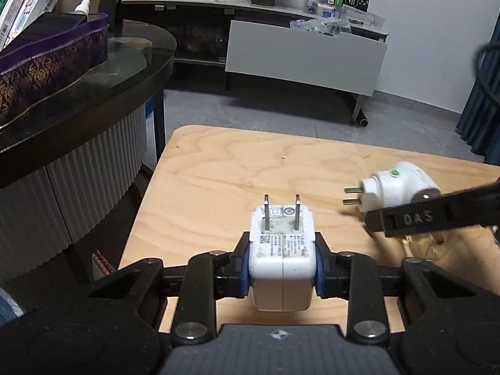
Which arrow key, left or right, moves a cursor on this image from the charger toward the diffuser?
right
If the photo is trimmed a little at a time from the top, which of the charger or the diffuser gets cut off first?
the diffuser
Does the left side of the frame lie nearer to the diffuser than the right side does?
no
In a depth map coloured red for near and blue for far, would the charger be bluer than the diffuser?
no
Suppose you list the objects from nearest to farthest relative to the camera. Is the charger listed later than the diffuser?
no
